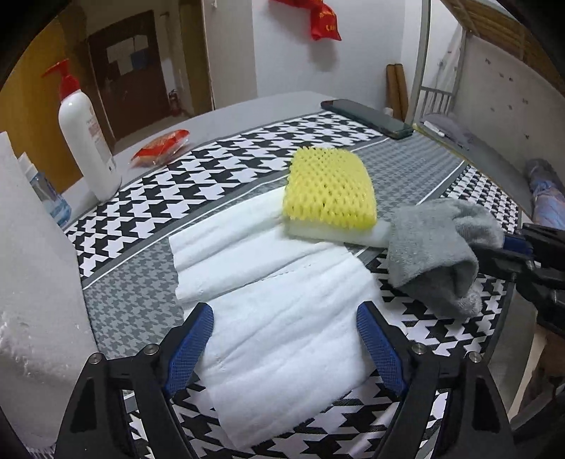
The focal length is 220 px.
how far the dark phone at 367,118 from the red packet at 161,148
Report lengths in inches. Somewhere around 12.0 inches.
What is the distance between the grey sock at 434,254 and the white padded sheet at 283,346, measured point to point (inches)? 3.6 inches
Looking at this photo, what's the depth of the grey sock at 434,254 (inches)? I'd say 3.5 inches.
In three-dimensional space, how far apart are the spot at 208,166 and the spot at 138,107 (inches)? About 143.2 inches, straight-line.
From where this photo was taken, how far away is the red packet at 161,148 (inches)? Depth: 8.7 inches.
